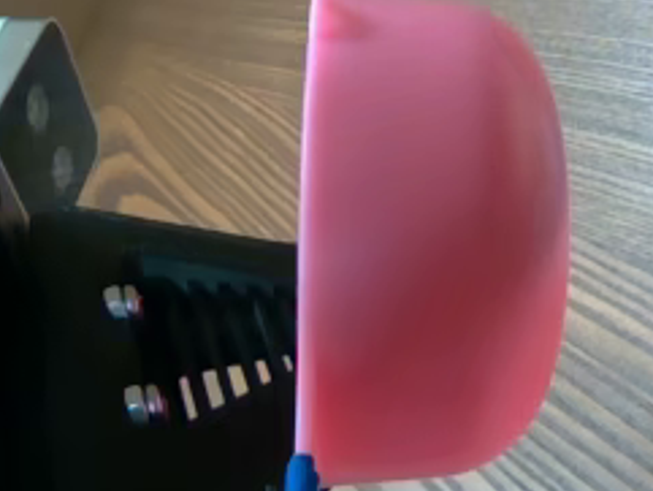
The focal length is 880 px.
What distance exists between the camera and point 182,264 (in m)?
0.155

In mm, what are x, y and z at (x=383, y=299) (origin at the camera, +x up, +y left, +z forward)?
(-7, -7, 109)

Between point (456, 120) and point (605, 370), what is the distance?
7.97 inches

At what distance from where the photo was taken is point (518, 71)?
119mm

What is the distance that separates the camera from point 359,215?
0.354ft

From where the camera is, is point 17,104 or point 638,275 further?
point 638,275

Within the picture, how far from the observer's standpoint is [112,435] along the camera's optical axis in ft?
0.423

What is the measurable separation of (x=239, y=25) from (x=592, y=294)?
32.6 centimetres

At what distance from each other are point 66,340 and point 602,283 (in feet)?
0.684

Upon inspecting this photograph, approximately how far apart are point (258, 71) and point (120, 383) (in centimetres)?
40.1

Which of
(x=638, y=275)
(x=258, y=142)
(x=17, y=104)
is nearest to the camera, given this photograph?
(x=17, y=104)

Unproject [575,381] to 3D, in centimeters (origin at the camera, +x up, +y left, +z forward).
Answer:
(-4.5, -8.4, 29.9)

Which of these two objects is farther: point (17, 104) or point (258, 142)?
point (258, 142)

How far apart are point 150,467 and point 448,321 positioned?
0.050 meters

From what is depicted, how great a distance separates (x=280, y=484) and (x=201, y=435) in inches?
0.66

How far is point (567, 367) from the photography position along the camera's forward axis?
0.993ft

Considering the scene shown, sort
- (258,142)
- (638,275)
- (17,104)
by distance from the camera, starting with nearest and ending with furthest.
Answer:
(17,104)
(638,275)
(258,142)

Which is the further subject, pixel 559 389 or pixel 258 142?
pixel 258 142

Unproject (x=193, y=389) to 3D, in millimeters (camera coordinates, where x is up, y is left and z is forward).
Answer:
(-26, 24, 159)

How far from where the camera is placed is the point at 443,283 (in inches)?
4.32

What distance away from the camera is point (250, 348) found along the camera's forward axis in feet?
0.539

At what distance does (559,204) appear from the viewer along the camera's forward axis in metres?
0.117

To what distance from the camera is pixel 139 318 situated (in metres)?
0.152
